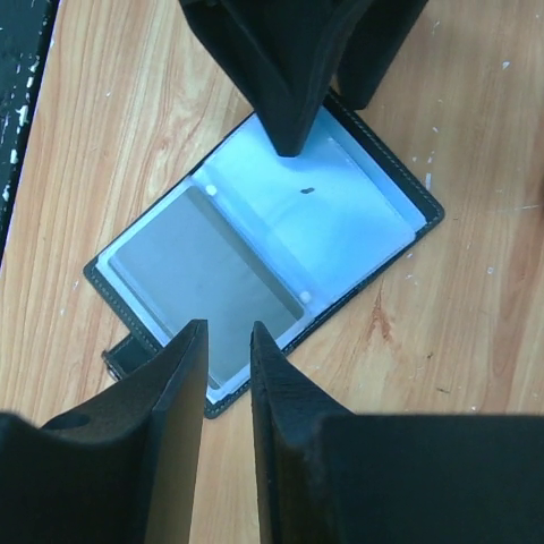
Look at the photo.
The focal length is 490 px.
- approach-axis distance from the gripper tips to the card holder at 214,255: 3.1 inches
